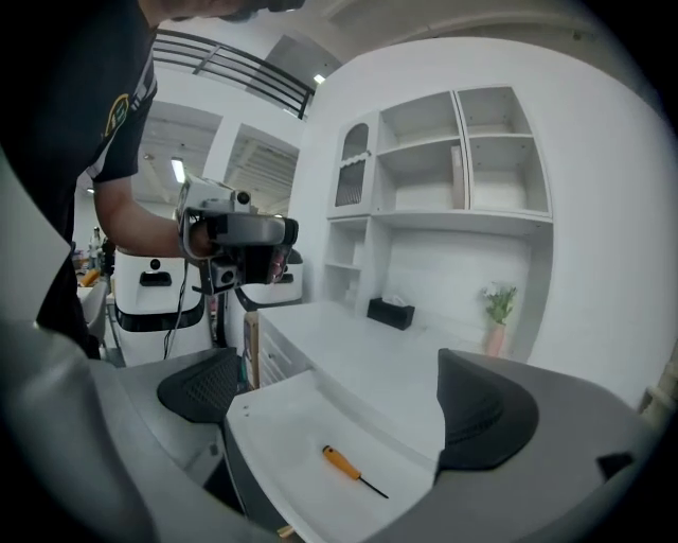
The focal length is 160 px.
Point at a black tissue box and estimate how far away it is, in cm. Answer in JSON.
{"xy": [394, 315], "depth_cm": 70.6}
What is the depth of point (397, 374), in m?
0.379
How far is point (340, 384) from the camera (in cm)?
33.1
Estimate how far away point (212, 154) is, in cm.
103.5
